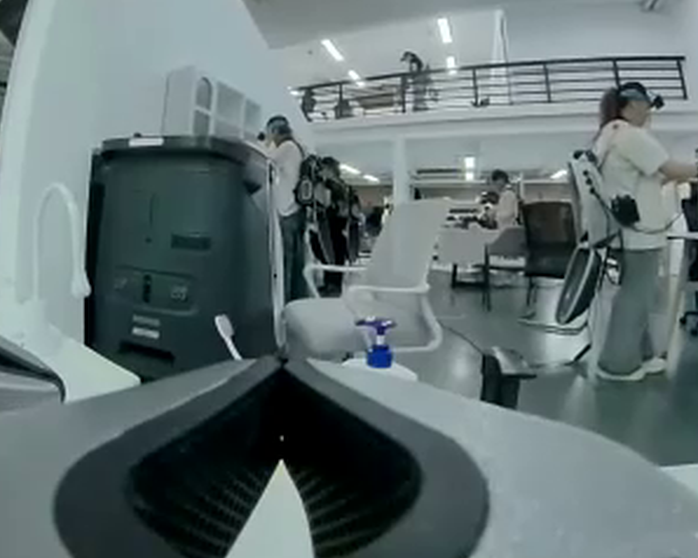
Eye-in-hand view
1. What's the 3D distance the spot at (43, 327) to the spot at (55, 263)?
45.4 cm
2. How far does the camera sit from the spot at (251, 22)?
296.5 cm
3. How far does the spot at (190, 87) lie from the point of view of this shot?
207.5 cm
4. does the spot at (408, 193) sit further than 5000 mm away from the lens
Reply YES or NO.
YES
